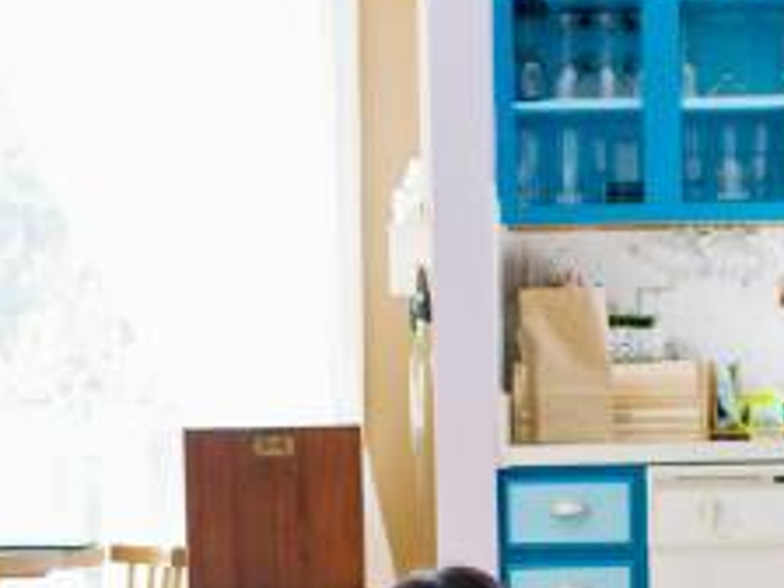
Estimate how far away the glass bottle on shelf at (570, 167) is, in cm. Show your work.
Edges: (572, 128), (568, 206)
True size ≈ 19.5 cm
Apparent size = √((572 − 568)² + (206 − 128)²) = 78 px
Focal length ≈ 2380 px
Depth = focal length × true size / apparent size = 2380 × 19.5 / 78 = 595.0 cm
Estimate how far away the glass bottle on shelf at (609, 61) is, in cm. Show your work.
Edges: (611, 12), (611, 100)
True size ≈ 21.4 cm
Apparent size = 100 − 12 = 88 px
Depth = focal length × true size / apparent size = 2380 × 21.4 / 88 = 578.8 cm
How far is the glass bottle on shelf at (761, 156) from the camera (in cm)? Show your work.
Edges: (762, 121), (760, 201)
True size ≈ 20.2 cm
Apparent size = √((762 − 760)² + (201 − 121)²) = 80 px
Depth = focal length × true size / apparent size = 2380 × 20.2 / 80 = 601.0 cm
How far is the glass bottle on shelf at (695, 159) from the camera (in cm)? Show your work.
Edges: (697, 121), (695, 198)
True size ≈ 19.3 cm
Apparent size = √((697 − 695)² + (198 − 121)²) = 77 px
Depth = focal length × true size / apparent size = 2380 × 19.3 / 77 = 596.5 cm
